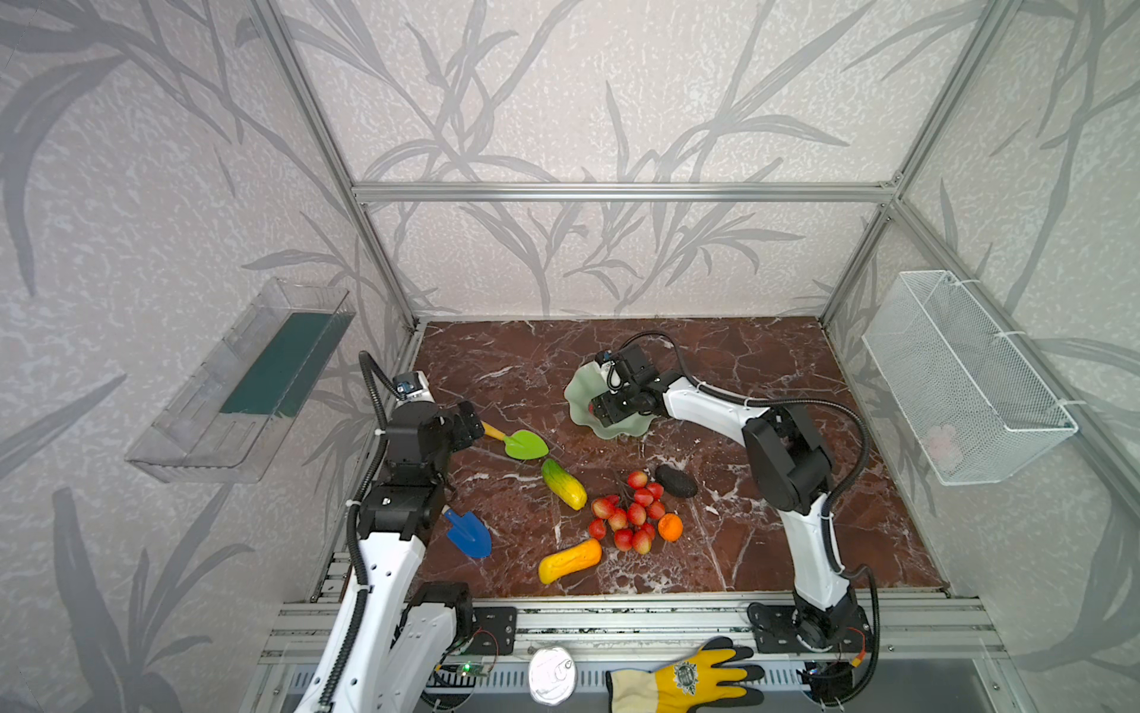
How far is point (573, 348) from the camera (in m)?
1.173
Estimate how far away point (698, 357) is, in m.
1.154
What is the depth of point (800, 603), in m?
0.680
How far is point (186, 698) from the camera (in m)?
0.606
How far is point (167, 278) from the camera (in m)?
0.572
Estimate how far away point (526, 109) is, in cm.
85.7
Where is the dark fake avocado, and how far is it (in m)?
(677, 482), 0.883 m
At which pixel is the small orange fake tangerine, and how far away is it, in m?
(670, 527), 0.835 m
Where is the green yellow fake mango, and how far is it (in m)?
(565, 486), 0.882 m
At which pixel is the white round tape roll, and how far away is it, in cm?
(553, 672), 67.1 cm
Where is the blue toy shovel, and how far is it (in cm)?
(467, 530), 85.7 cm
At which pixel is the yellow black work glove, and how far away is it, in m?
(718, 679), 0.693 m
